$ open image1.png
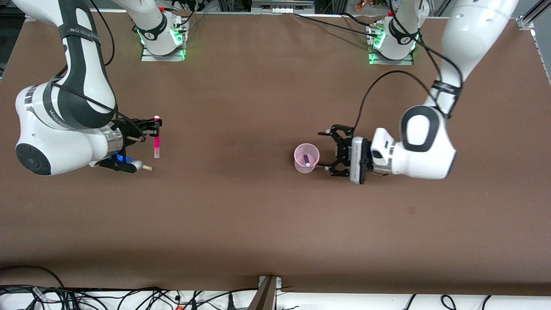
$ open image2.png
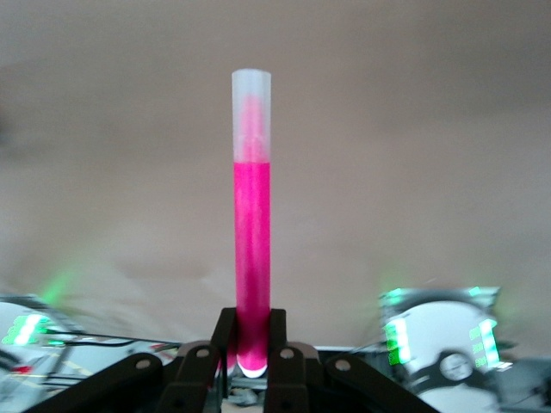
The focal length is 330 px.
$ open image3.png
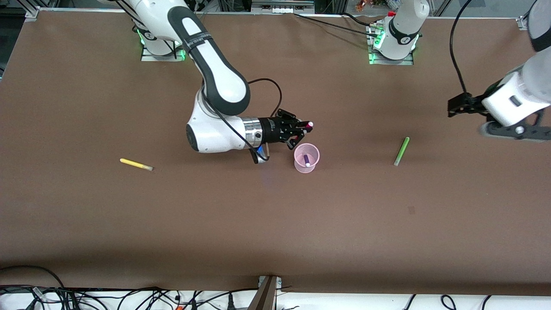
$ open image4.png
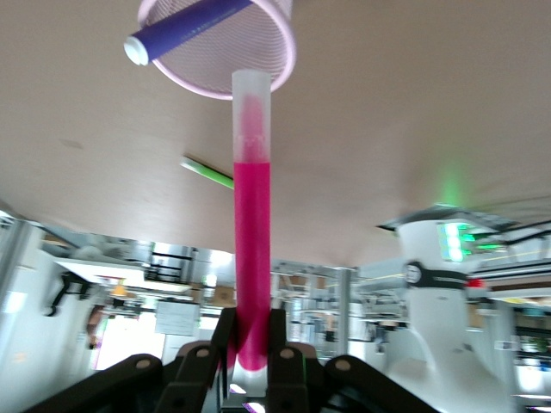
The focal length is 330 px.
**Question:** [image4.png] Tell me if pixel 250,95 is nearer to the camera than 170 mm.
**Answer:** yes

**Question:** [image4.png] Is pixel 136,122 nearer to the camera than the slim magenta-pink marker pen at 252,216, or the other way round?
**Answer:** slim magenta-pink marker pen at 252,216

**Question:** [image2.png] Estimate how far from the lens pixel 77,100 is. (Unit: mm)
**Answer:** 396

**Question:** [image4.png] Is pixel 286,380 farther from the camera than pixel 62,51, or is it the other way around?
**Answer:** pixel 62,51

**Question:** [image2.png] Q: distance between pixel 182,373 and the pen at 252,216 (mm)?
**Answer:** 60

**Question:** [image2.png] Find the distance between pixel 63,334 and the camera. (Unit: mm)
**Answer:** 927

